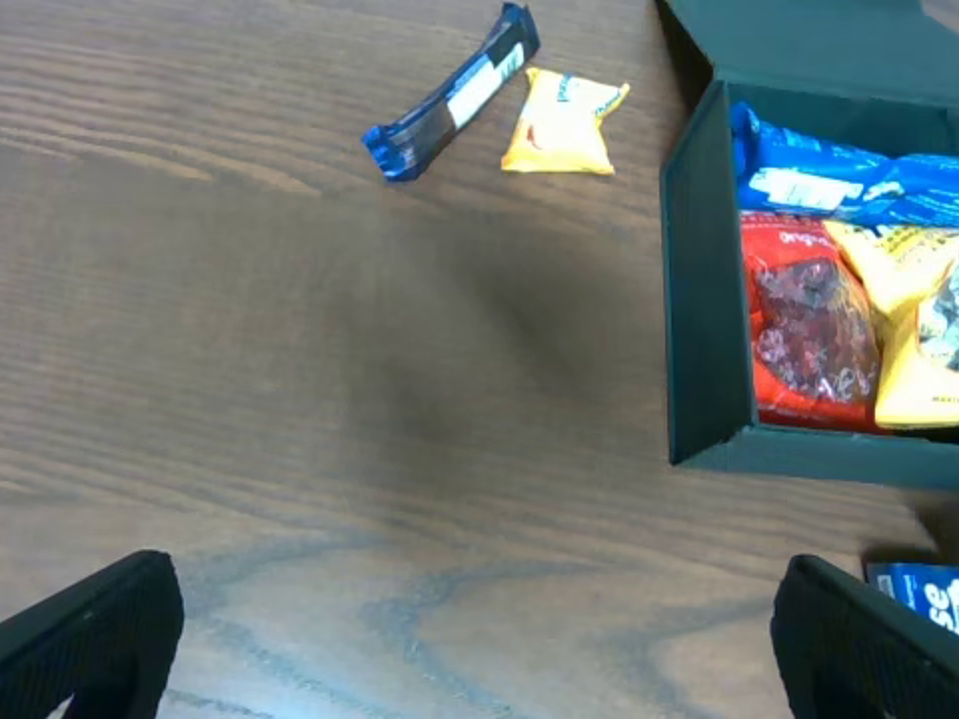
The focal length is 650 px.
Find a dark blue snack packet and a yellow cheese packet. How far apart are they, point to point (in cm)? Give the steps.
Dark blue snack packet: pixel (402, 142), depth ~ 35.4 cm
Yellow cheese packet: pixel (558, 142), depth ~ 36.4 cm
Difference across the image ~ 8.7 cm
Depth difference = 36.4 - 35.4 = 1.0 cm
Distance = sqrt(difference across the image**2 + depth difference**2) = sqrt(8.7**2 + 1.0**2) = 8.8 cm
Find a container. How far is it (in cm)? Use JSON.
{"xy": [852, 70], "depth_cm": 33.4}
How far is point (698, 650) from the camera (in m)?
0.30
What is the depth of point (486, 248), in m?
0.36
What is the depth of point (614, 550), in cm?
31.4
